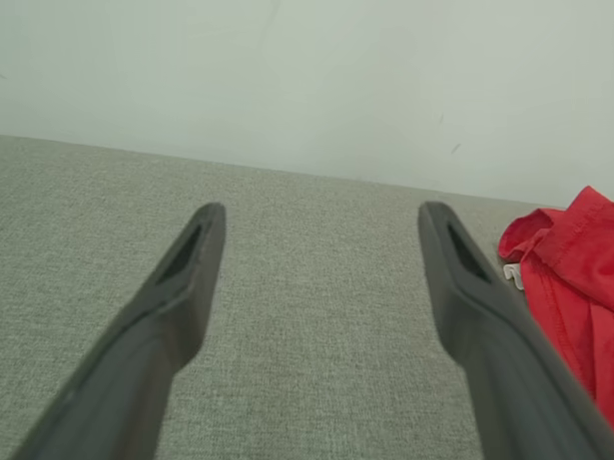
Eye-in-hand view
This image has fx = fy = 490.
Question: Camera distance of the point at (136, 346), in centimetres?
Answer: 7.4 cm

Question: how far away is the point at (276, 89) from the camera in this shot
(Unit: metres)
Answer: 0.548 m

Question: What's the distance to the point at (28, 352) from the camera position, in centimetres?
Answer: 22.2 cm

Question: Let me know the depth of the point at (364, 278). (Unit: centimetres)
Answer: 30.2 cm

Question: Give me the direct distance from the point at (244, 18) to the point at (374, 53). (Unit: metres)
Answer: 0.151 m

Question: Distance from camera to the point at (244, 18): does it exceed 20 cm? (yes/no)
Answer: Yes

